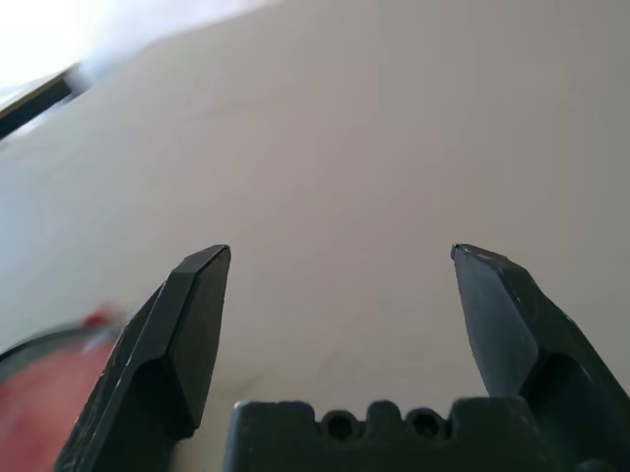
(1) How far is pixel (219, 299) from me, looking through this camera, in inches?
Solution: It's roughly 4.3 in from the lens.
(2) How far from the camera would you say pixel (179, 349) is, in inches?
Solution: 3.2 in or so.
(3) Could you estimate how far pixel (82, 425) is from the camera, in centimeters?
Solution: That's 6.4 cm.
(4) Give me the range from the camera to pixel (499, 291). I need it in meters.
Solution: 0.091 m.
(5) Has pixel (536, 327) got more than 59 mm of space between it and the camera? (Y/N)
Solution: Y
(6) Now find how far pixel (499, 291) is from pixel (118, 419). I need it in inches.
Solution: approx 3.3 in
